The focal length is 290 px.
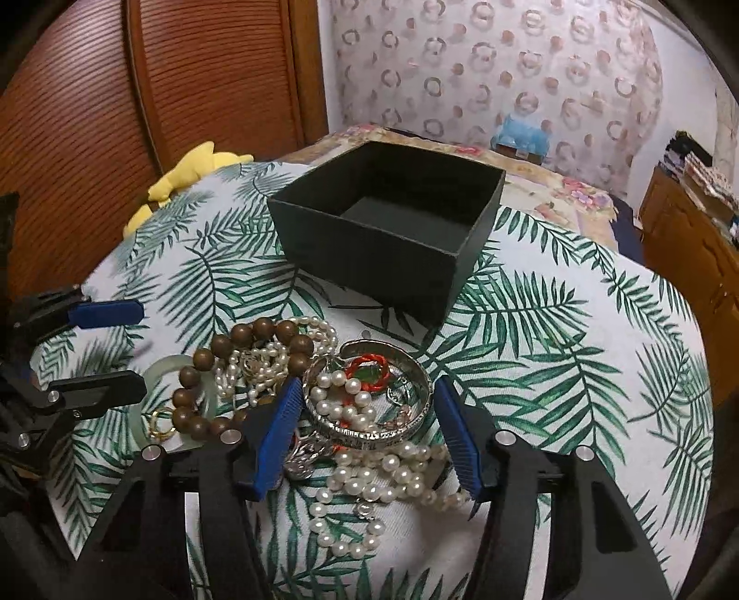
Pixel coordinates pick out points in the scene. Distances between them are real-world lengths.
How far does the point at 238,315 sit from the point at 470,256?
15.5 cm

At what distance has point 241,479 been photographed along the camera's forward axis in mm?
62

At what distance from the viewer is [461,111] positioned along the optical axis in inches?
58.93

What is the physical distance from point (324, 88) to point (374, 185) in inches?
89.21

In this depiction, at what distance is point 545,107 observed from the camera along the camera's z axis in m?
1.182

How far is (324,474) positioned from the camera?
0.118 metres

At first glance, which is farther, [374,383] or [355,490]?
[374,383]

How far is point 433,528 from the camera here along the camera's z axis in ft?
0.320

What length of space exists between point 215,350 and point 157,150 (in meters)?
0.931

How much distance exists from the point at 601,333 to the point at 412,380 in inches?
5.75

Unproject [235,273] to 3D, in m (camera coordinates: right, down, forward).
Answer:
(-0.107, -0.031, 0.211)

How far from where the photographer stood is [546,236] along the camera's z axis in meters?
0.221

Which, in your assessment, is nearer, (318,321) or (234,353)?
(234,353)

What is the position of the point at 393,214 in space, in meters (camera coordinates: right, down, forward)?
(0.022, -0.087, 0.243)

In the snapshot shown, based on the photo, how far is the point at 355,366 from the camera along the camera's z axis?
0.140 m

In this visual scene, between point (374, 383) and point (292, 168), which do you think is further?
point (292, 168)

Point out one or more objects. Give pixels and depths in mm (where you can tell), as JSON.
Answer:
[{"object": "palm-leaf cloth", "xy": [554, 368], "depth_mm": 142}, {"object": "silver bangle", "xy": [369, 406]}]

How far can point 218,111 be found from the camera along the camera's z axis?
746 mm
